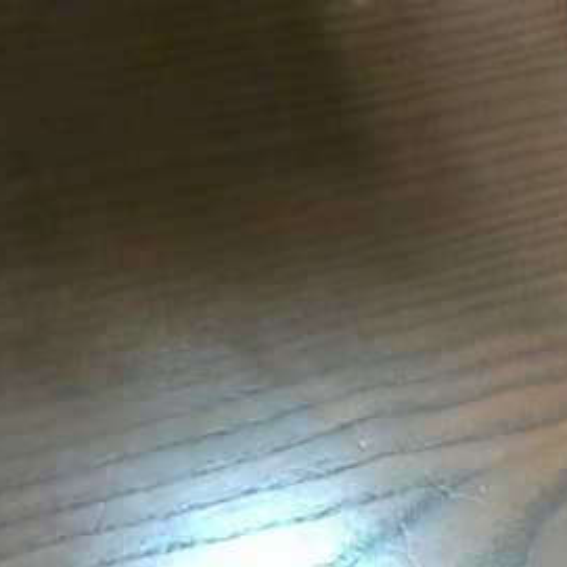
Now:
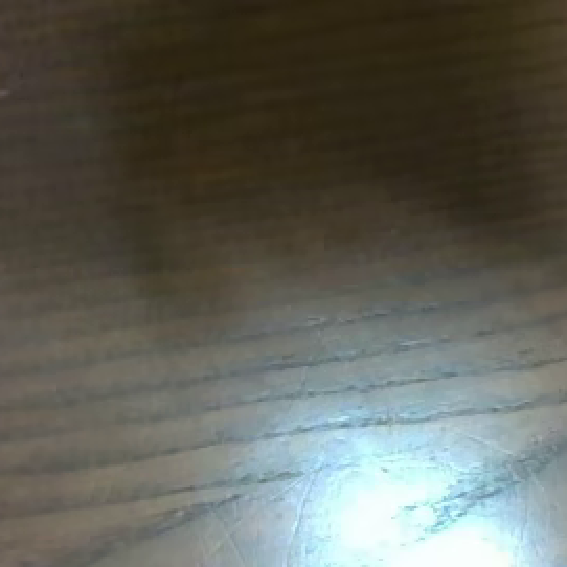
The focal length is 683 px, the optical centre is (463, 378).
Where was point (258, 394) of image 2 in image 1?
[52, 536]
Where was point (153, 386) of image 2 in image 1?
out of view
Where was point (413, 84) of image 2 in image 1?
[182, 230]
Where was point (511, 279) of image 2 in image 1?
[299, 396]
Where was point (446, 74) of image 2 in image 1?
[214, 218]
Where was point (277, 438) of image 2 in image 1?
out of view
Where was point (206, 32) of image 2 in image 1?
out of view
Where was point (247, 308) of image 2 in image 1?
[33, 454]
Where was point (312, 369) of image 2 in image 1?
[108, 504]
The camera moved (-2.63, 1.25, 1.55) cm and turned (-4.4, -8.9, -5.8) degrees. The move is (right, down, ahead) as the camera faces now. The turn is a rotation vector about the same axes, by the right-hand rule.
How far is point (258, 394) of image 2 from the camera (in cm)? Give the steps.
Match in image 1: (52, 536)
Lens distortion: small
With the camera's turn undone = (52, 536) rotated by (4.4, 8.9, 5.8) degrees = (179, 438)
Parallax in x = 179 - 258 = -79 px
Pixels from centre = 179 - 463 = -284 px
Depth = (focal length * move right - pixels from centre * move ahead) / parallax = (683 * (-2.63) - (-284) * 1.55) / (-79) = (-1796.29 - (-440.2)) / (-79) = -1356.09 / (-79) = 17.2 cm
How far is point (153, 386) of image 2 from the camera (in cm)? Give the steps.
Match in image 1: out of view, so can't triangulate
Estimated depth: about 15.9 cm
